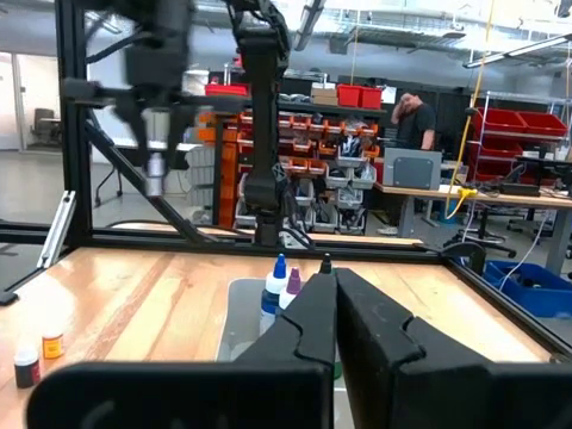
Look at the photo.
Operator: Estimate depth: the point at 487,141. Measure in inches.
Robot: ~153.9 inches
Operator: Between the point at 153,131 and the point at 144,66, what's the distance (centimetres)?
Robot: ~6.6 centimetres
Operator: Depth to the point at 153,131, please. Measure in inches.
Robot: ~16.5 inches
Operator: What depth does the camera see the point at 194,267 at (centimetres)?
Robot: ~67.9 centimetres
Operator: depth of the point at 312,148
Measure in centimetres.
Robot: ~225.3 centimetres
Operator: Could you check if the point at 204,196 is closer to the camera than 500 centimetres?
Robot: Yes
